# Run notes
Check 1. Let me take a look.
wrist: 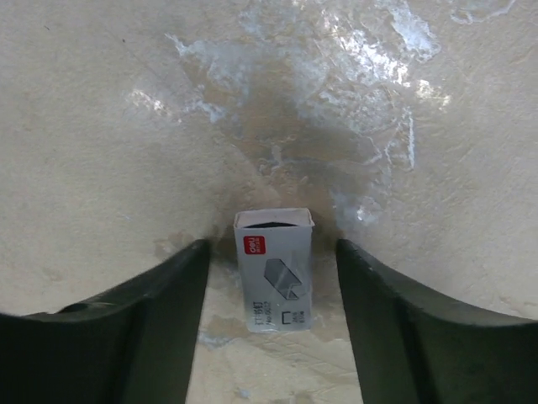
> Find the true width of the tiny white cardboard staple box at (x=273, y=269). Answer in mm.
30
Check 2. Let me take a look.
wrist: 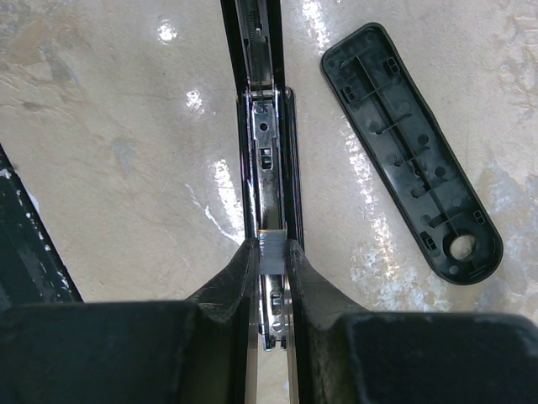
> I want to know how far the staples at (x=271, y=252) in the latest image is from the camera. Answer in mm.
151
